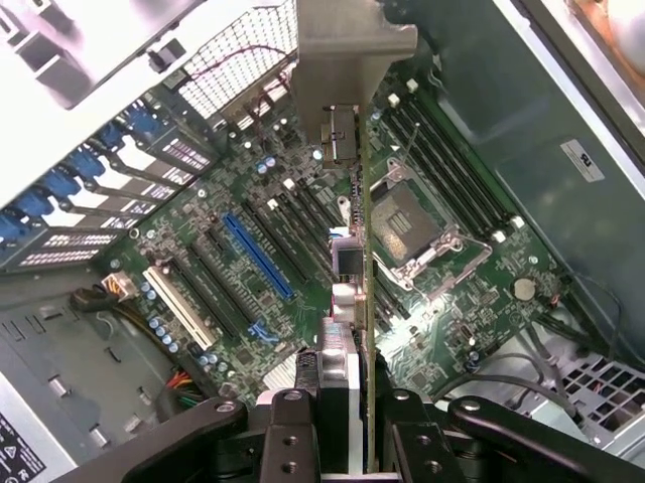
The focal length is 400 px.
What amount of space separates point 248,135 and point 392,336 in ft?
0.715

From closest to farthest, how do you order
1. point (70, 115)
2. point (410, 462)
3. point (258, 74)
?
point (410, 462) < point (70, 115) < point (258, 74)

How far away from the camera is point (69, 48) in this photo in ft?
1.184

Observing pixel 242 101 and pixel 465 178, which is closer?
pixel 242 101

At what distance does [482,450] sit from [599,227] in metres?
0.237

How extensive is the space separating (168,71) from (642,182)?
0.824 feet

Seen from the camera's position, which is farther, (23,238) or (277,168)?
(277,168)

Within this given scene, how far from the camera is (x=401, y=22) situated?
1.001 feet

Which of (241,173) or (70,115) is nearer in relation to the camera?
(70,115)

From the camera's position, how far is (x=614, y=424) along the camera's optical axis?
11.30 inches

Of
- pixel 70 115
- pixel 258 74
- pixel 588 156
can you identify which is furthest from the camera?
pixel 258 74

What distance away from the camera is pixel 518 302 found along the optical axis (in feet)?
1.156

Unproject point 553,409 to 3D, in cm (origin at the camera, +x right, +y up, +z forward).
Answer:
(16.1, -11.3, 27.2)

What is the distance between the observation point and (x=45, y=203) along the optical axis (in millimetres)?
235

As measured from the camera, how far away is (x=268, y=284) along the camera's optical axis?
352mm

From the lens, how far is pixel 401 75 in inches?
13.64

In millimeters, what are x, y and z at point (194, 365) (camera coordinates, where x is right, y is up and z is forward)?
(-110, -104, 342)

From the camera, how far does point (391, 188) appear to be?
34.8 centimetres

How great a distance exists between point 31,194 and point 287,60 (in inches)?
8.03

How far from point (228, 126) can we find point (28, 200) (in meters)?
0.160

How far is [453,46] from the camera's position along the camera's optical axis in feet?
0.893

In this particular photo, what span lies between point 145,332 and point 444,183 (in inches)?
11.70

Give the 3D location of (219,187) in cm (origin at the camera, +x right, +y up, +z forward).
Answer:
(-9.1, 5.2, 35.1)
